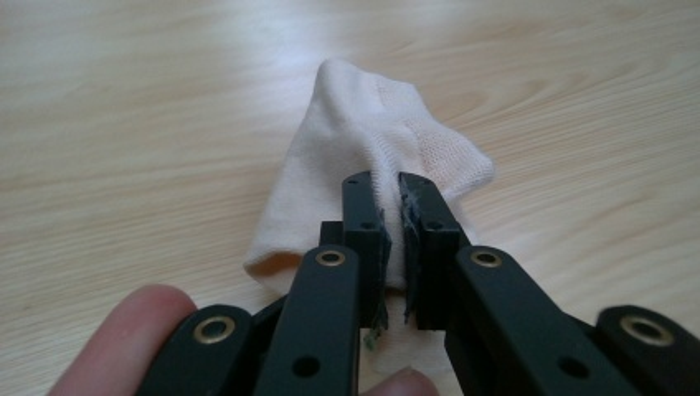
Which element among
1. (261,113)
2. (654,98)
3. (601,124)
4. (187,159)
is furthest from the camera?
(654,98)

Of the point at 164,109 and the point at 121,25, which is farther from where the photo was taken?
the point at 121,25

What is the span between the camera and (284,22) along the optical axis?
24.7cm

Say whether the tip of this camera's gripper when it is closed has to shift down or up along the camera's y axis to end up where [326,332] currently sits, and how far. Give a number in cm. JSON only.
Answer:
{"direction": "down", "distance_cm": 1.9}

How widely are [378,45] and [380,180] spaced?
17.1cm

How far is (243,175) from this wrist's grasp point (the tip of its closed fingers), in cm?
8.4

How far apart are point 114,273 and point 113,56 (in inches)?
5.56

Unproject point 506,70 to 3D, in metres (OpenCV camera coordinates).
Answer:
(0.105, -0.087, 0.241)

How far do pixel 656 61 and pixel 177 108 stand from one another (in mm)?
337

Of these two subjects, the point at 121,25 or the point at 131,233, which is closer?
the point at 131,233

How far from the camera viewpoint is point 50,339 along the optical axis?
0.400 ft

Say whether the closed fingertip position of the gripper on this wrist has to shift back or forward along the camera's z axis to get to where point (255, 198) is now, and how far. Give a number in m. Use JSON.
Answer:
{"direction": "forward", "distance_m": 0.051}

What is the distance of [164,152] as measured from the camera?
172 millimetres

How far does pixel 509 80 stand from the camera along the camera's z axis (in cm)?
23.5

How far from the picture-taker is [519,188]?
18.2 cm

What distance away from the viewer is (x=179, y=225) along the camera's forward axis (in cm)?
15.1

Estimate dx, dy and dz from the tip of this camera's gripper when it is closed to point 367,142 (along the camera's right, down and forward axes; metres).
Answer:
(-0.004, -0.020, 0.004)

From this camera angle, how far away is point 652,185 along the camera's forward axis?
19.4 centimetres

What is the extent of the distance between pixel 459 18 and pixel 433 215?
24.6cm

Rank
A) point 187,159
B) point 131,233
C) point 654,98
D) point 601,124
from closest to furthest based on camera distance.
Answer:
point 131,233 → point 187,159 → point 601,124 → point 654,98

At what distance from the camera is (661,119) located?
0.748 ft

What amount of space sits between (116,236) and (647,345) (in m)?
0.168

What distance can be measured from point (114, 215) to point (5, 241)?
38 mm

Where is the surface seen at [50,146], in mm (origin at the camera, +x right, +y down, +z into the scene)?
(-142, -25, 168)

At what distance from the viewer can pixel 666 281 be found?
0.525 feet

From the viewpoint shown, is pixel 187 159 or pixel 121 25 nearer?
pixel 187 159

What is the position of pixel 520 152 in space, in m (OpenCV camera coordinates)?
(0.094, -0.025, 0.197)
